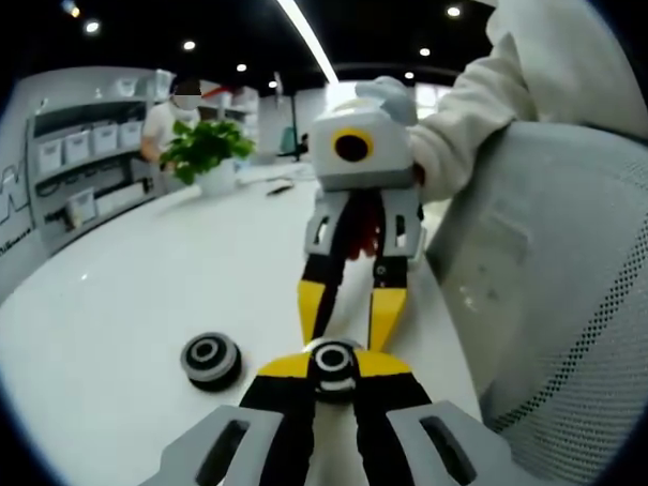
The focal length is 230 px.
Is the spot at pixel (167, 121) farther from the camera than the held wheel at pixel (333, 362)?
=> yes
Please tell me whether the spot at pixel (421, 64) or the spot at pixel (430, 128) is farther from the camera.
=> the spot at pixel (421, 64)
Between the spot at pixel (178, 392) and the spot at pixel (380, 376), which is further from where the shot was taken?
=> the spot at pixel (178, 392)
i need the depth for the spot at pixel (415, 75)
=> 378.8 centimeters
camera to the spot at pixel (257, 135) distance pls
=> 430.8 centimeters
